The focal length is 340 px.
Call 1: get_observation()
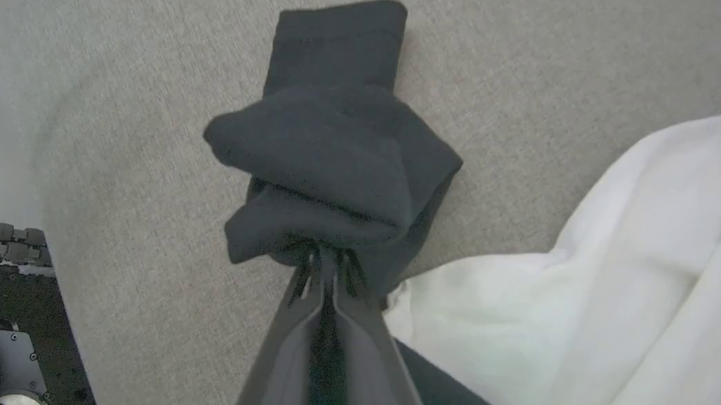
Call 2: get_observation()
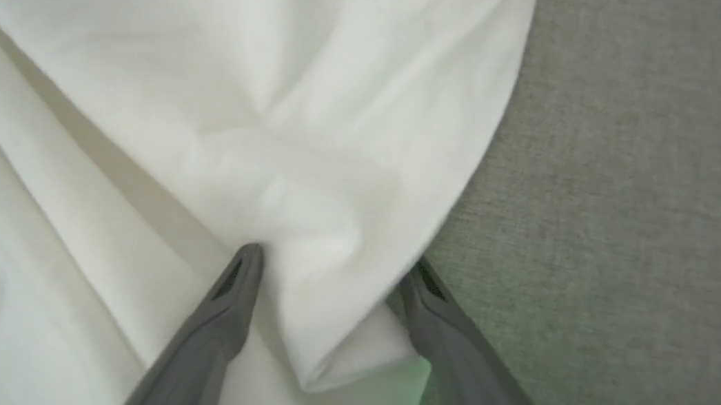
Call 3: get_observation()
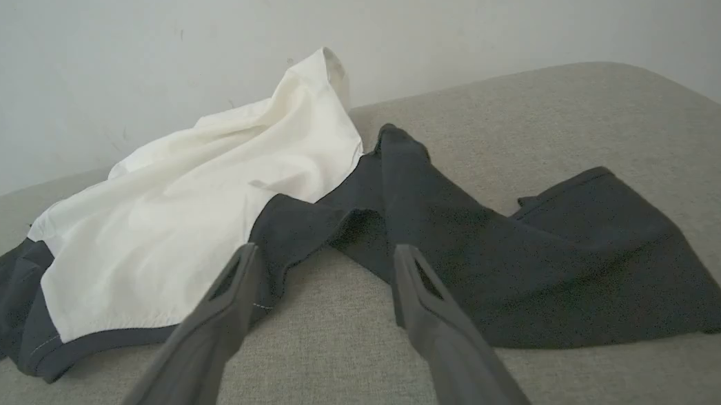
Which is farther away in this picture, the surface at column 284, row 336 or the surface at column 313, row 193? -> the surface at column 313, row 193
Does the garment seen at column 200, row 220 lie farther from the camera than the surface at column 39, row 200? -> no
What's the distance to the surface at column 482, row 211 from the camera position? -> 202 millimetres
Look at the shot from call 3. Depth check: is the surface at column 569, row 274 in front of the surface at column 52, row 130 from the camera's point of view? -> yes
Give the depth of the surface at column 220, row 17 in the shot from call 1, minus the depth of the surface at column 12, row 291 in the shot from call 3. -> -49 millimetres
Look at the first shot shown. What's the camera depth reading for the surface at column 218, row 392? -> 146 millimetres
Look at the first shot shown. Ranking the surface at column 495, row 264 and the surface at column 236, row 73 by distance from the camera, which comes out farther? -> the surface at column 236, row 73
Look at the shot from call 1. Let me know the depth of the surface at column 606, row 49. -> 180 millimetres
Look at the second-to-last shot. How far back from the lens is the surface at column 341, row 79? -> 110 millimetres
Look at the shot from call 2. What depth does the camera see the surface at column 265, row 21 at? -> 111 millimetres
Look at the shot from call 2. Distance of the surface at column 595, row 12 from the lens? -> 132 millimetres
